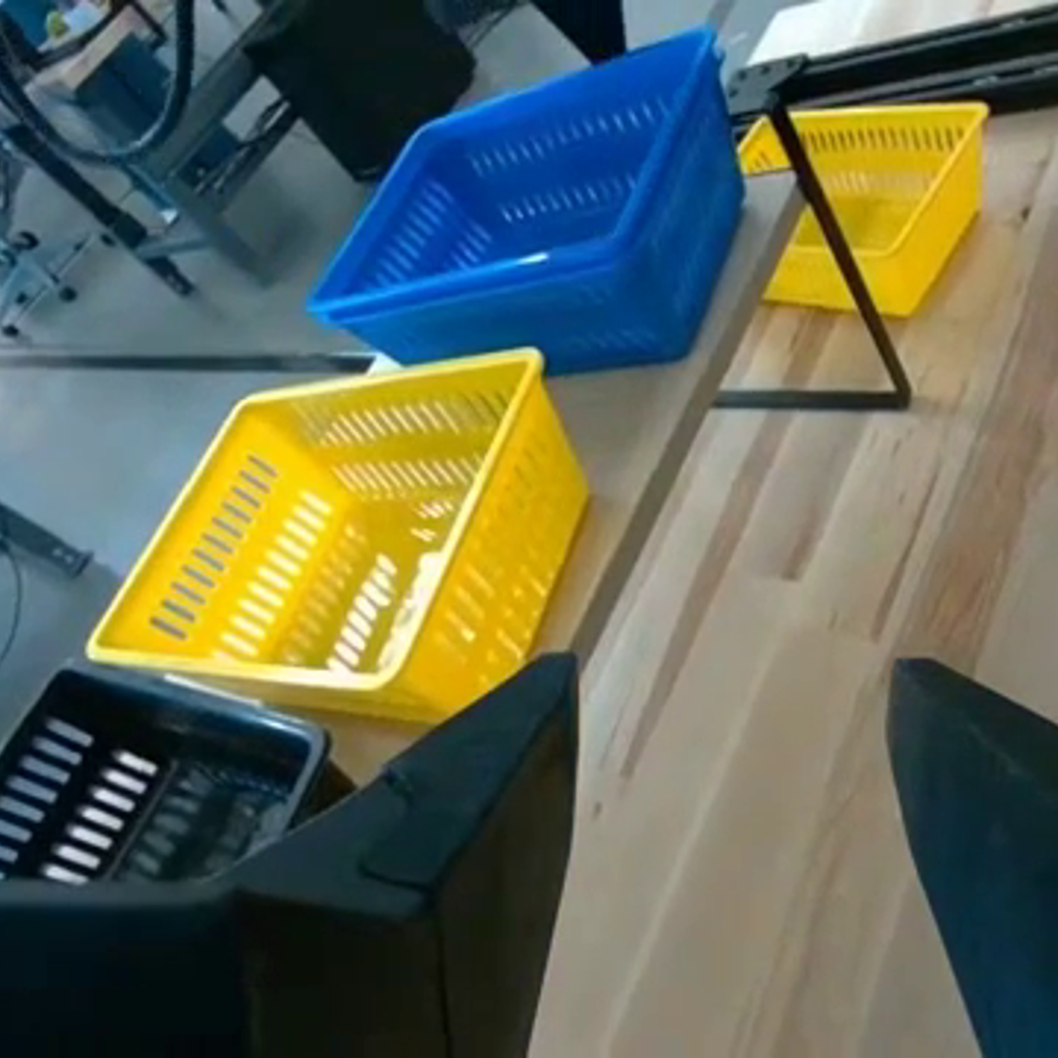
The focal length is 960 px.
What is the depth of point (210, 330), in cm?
331.5
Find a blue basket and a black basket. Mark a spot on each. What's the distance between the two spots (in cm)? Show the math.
Blue basket: pixel (471, 239), depth ≈ 43.5 cm
Black basket: pixel (145, 780), depth ≈ 34.7 cm
Offset across the image ≈ 24.8 cm
Depth offset = 43.5 − 34.7 = 8.8 cm
Distance = √(offset across the image² + depth offset²) = √(24.8² + 8.8²) = 26.3 cm
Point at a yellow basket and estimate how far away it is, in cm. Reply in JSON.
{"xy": [348, 571], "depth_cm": 39.1}
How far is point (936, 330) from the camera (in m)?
0.51
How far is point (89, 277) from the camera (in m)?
4.33
